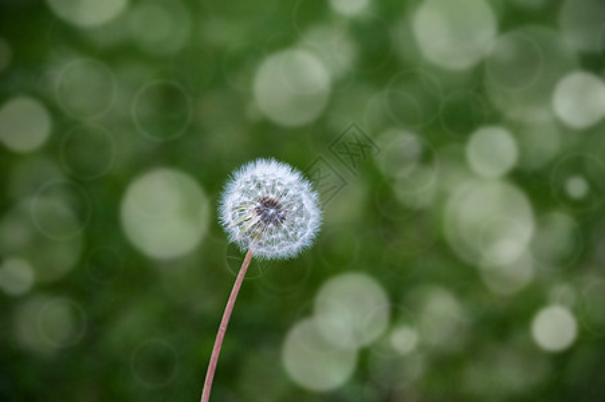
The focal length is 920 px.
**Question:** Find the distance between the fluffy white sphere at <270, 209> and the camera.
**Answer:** I'd say 38.6 cm.

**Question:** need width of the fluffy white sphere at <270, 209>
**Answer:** Probably around 4.4 cm.

